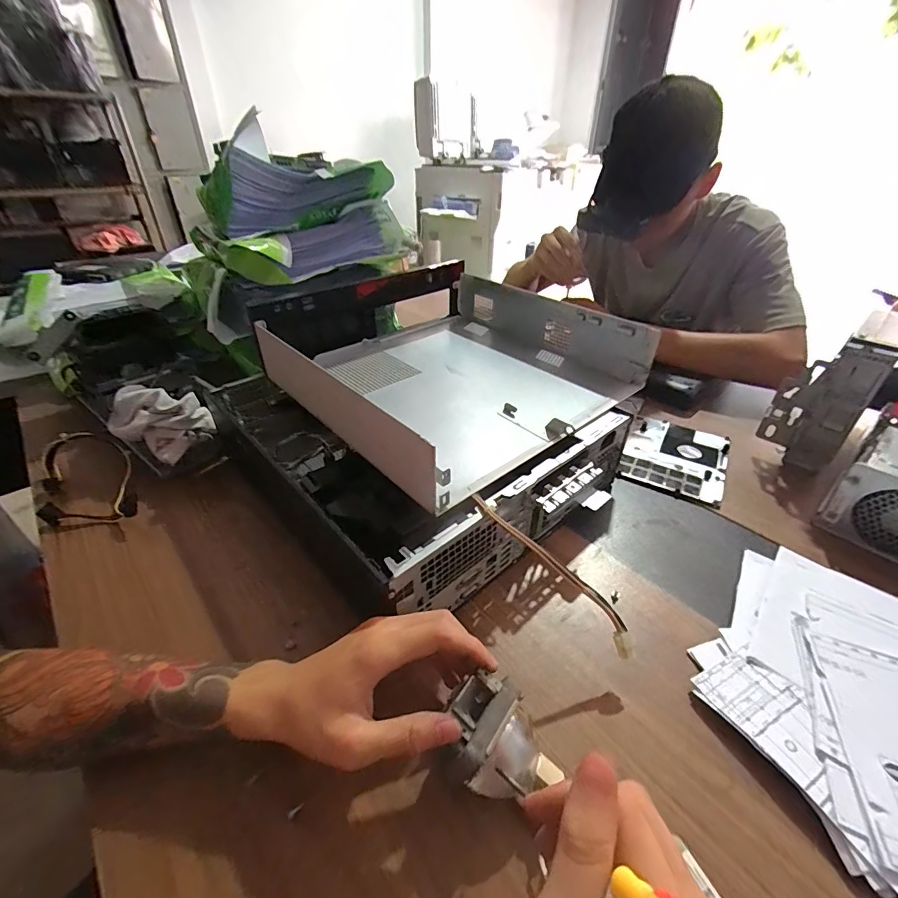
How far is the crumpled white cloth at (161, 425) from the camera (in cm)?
52.7
